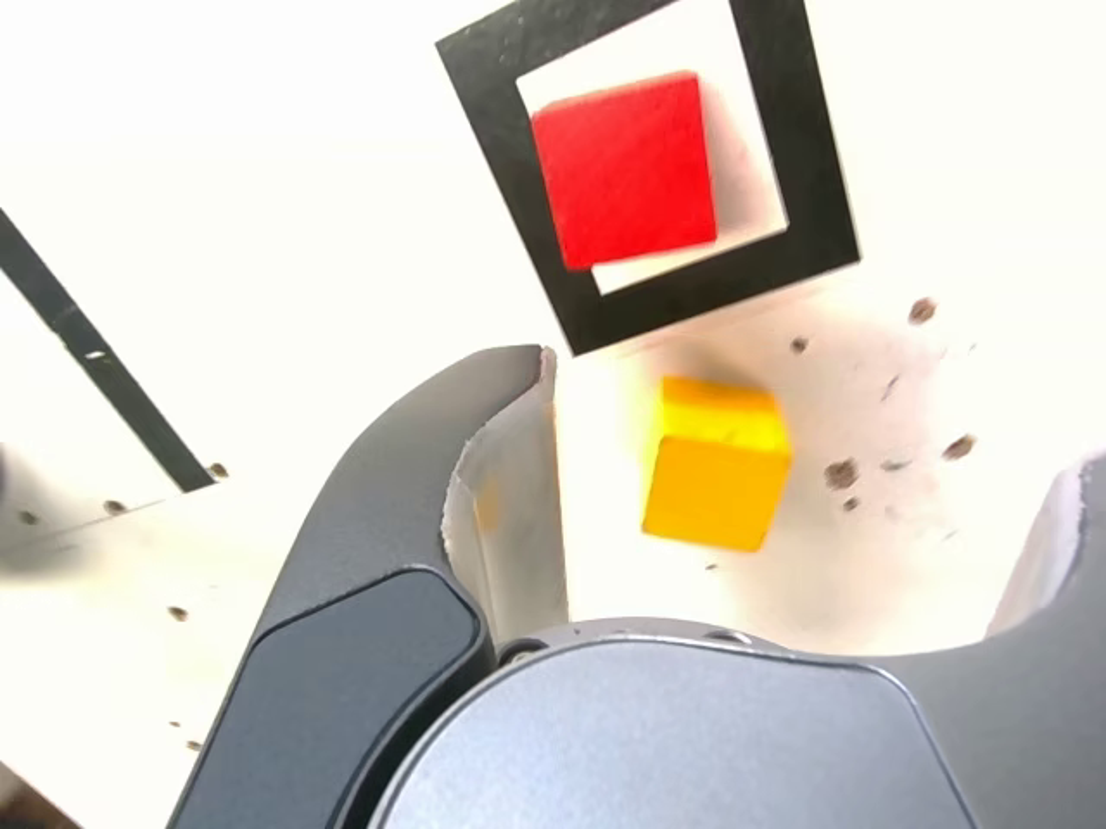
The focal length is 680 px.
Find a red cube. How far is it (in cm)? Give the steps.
Location: (626, 170)
Edge pixels: (612, 90), (646, 255)
Apparent size = √((646 − 612)² + (255 − 90)²) = 168 px
Physical size ≈ 4.0 cm
Depth = focal length × physical size / apparent size = 680 × 4.0 / 168 = 16.2 cm
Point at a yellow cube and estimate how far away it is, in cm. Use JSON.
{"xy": [712, 461], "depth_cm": 20.3}
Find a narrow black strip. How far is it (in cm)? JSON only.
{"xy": [104, 370], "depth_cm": 27.0}
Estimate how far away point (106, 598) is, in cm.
34.3
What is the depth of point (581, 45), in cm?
18.9
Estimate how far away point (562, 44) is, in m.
0.190
